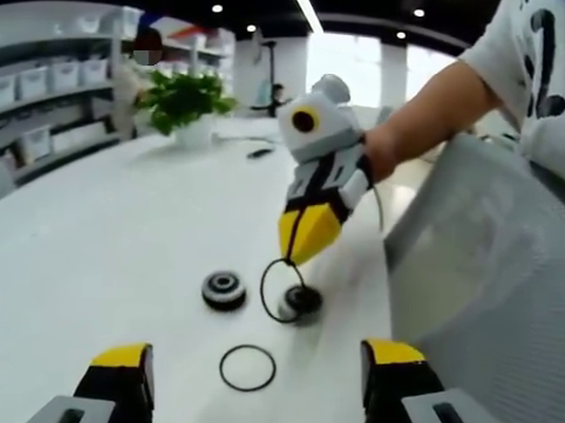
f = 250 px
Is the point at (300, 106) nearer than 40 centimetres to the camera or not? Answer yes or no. Yes.
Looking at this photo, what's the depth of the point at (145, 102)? It's about 69.1 centimetres away.
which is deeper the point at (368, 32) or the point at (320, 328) The point at (368, 32) is more distant.
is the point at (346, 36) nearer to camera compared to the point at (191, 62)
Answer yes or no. No.
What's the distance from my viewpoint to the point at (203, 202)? Approximately 43.4 centimetres.
